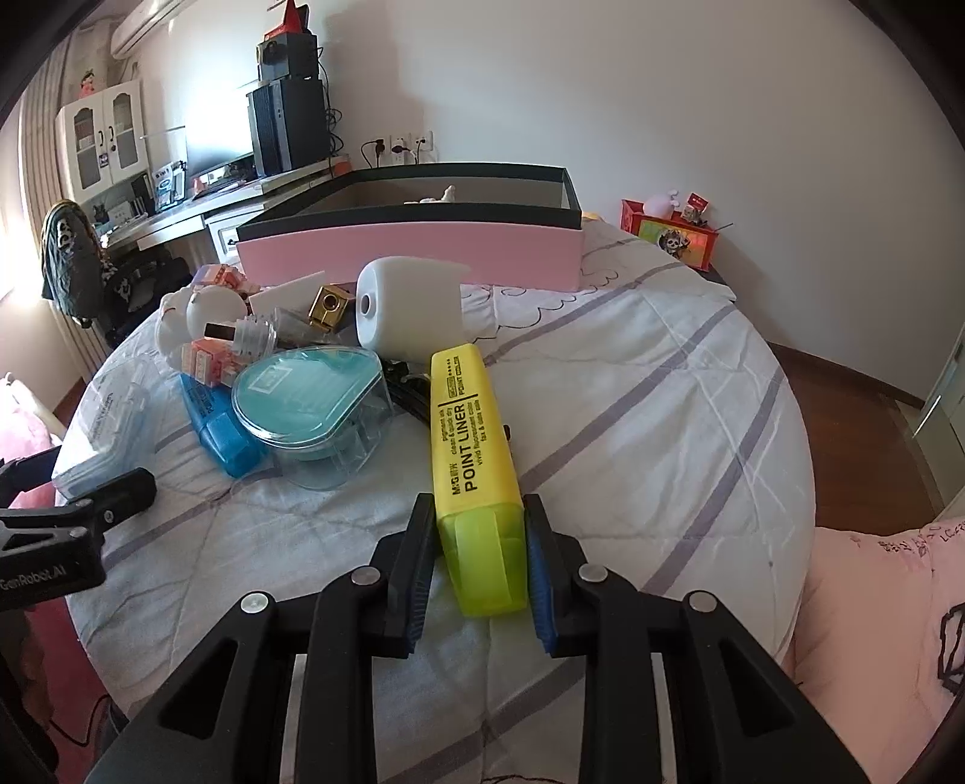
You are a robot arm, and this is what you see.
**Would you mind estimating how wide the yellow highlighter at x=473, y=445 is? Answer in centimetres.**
~2.5 cm

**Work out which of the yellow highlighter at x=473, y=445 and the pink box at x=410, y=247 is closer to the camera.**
the yellow highlighter

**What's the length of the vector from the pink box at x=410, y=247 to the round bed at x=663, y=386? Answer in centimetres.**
~19.0 cm

